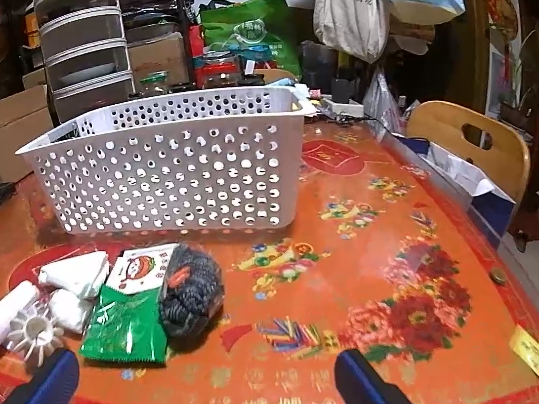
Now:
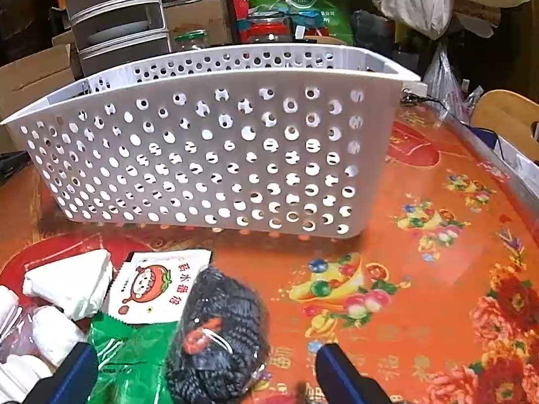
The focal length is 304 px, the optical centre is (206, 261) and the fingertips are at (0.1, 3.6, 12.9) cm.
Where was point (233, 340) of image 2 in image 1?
[198, 277]
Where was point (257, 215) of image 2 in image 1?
[213, 216]
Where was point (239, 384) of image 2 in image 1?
[206, 304]
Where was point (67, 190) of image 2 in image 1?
[69, 208]
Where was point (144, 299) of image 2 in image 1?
[137, 277]
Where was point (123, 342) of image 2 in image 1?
[123, 304]
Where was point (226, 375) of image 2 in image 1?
[196, 297]
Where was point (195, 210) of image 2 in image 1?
[168, 216]
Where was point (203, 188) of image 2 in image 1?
[174, 199]
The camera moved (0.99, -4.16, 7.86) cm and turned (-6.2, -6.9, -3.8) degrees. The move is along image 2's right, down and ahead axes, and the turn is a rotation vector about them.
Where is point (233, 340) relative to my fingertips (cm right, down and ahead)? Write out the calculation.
Match in image 1: (198, 277)
Lens distortion: small
With the camera's turn undone = (198, 277) rotated by (6.2, 6.9, 3.8) degrees = (235, 245)
Shift in y = 245 - 340 = -95 px
Pixels from centre = 245 - 261 = -16 px
Depth = (focal length × move down - pixels from centre × move ahead) / shift = (304 × (-4.16) - (-16) × 7.86) / (-95) = (-1264.64 - (-125.76)) / (-95) = -1138.88 / (-95) = 12.0 cm
Right of the camera = (x - centre x) × depth / focal length = (233 - 206) × 12.0 / 304 = 1.1 cm
Down from the camera = (y - centre y) × depth / focal length = (340 - 261) × 12.0 / 304 = 3.1 cm
Offset = (right, down, depth) - fingertips = (1.1, 3.1, 12.0) - (0.1, 3.6, 12.9) = (1.0, -0.5, -0.9) cm
Between the fingers? yes
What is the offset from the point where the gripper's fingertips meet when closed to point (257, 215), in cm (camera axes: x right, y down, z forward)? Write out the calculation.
Match in image 1: (213, 216)
Lens distortion: small
With the camera's turn undone = (213, 216) rotated by (6.2, 6.9, 3.8) degrees = (255, 183)
Shift in y = 183 - 215 = -32 px
Pixels from centre = 183 - 261 = -78 px
Depth = (focal length × move down - pixels from centre × move ahead) / shift = (304 × (-4.16) - (-78) × 7.86) / (-32) = (-1264.64 - (-613.08)) / (-32) = -651.56 / (-32) = 20.4 cm
Right of the camera = (x - centre x) × depth / focal length = (257 - 206) × 20.4 / 304 = 3.4 cm
Down from the camera = (y - centre y) × depth / focal length = (215 - 261) × 20.4 / 304 = -3.1 cm
Offset = (right, down, depth) - fingertips = (3.4, -3.1, 20.4) - (0.1, 3.6, 12.9) = (3.3, -6.7, 7.5) cm
Between the fingers? no
